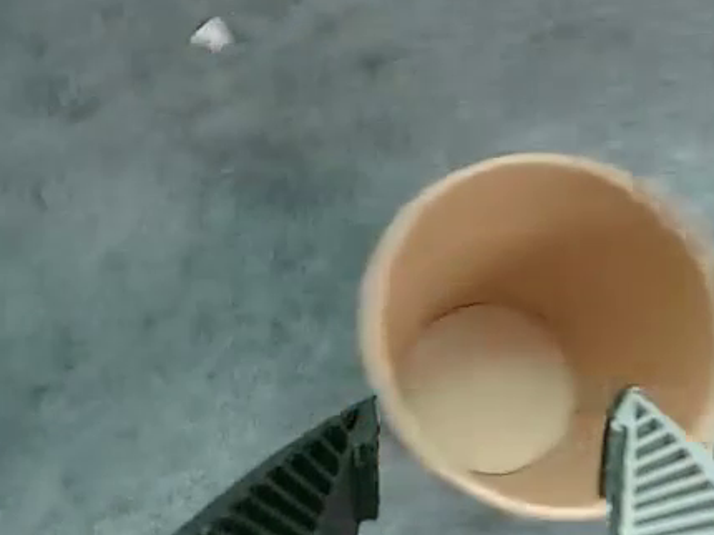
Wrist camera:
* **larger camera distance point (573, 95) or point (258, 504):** point (573, 95)
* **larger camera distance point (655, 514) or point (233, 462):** point (233, 462)
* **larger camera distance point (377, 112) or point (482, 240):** point (377, 112)
